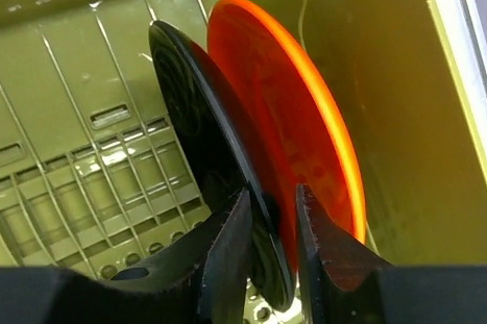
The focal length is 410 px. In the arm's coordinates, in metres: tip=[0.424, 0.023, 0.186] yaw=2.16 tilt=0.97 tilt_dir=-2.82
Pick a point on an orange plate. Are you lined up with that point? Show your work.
Orange plate: pixel (279, 86)
Going straight down, the gripper lands at: (273, 194)
Error right in the image ~ 0.008 m
Error up in the image ~ 0.043 m
Image right, in the arm's axes = (cos(yaw), sin(yaw)) = (cos(2.16), sin(2.16)) = (-0.556, 0.831)
Image up, in the arm's axes = (-sin(yaw), cos(yaw)) = (-0.831, -0.556)
Move = error right * image right + error up * image up = 0.008 * (-0.556, 0.831) + 0.043 * (-0.831, -0.556) = (-0.040, -0.017) m
Goal = tip + move = (0.424, 0.023) + (-0.040, -0.017) = (0.384, 0.006) m
Distance to move = sqrt((-0.040)**2 + (-0.017)**2) = 0.043 m
Lined up (within 0.02 m)? 0.043 >= 0.02, so no
